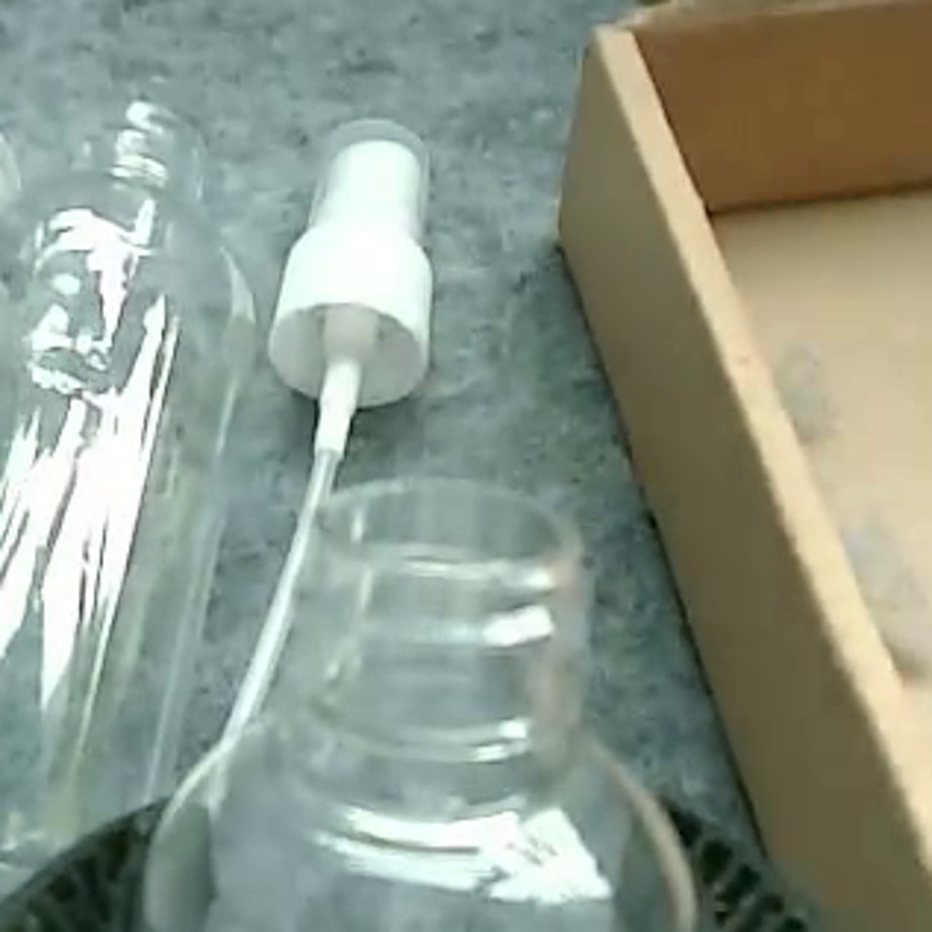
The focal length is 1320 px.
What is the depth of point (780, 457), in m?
0.15
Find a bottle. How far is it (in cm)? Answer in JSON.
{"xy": [7, 662], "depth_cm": 18.2}
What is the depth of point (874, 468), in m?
0.20
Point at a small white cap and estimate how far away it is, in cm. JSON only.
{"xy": [360, 280], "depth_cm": 18.5}
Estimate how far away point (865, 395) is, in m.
0.20
